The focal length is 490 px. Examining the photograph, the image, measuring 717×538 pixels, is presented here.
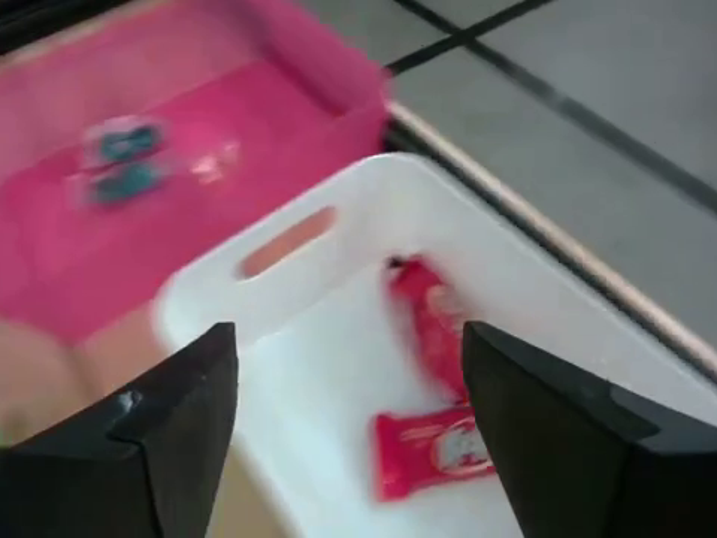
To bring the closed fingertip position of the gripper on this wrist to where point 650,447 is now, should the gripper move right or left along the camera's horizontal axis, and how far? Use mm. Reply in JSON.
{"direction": "right", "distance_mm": 33}

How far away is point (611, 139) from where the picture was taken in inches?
45.22

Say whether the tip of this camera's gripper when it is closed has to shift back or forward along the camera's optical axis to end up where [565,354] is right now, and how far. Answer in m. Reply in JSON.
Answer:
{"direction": "forward", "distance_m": 0.102}

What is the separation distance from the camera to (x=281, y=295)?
25.3 centimetres

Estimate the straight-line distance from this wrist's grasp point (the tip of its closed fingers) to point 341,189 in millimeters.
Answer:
131

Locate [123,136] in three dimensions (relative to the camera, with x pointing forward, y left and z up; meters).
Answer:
(0.332, 0.167, 0.094)

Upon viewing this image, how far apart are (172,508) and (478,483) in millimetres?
189

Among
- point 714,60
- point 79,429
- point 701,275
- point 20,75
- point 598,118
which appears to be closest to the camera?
point 79,429

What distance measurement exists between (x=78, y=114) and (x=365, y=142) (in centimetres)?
22.6

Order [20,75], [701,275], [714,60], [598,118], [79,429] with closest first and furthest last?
[79,429] → [20,75] → [701,275] → [598,118] → [714,60]

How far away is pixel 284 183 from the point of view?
0.912 ft

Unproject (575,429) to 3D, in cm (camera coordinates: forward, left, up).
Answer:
(7.2, -3.1, -2.3)

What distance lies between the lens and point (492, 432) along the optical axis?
0.321ft

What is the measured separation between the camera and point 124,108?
36.9 cm

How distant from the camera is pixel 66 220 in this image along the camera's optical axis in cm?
32.0

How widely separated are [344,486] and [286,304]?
9.5 centimetres

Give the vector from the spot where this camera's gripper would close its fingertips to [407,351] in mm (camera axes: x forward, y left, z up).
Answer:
(151, -24, -26)

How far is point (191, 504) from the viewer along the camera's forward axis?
74 millimetres

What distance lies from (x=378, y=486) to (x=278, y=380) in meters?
0.073

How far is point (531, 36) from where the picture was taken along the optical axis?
4.514 ft

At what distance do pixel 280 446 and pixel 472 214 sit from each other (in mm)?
143

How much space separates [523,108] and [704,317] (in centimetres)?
60.7

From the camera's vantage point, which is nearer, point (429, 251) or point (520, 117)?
point (429, 251)

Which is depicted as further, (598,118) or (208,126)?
(598,118)

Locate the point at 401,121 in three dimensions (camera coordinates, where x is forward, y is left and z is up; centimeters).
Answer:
(33.7, -2.8, 10.1)

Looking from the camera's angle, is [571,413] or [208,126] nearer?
[571,413]

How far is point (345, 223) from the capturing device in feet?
0.809
